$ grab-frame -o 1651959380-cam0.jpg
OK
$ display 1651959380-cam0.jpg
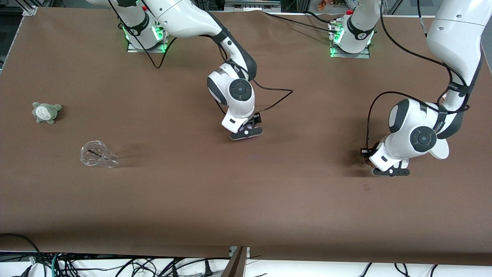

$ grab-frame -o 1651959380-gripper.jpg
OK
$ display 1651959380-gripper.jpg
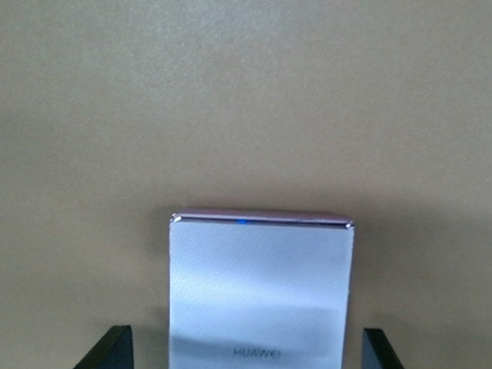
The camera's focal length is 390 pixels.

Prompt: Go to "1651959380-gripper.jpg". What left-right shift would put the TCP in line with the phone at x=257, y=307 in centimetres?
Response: right: 0.3 cm

